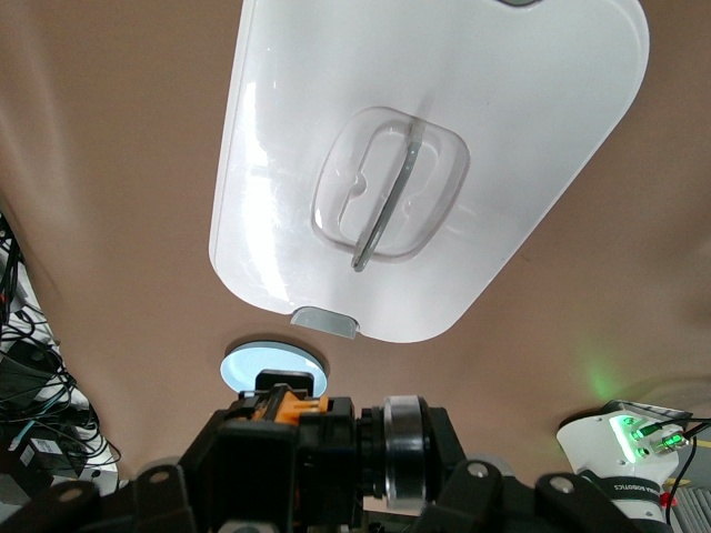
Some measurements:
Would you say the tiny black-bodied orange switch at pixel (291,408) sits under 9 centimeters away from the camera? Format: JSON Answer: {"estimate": false}
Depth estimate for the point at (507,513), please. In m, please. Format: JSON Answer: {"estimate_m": 0.101}
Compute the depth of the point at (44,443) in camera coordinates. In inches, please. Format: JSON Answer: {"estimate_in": 38.2}
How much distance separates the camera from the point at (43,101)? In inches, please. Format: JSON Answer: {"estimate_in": 17.3}
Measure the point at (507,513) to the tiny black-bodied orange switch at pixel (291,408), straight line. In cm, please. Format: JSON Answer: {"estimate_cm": 7.1}
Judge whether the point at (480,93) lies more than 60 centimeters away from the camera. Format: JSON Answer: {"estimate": false}
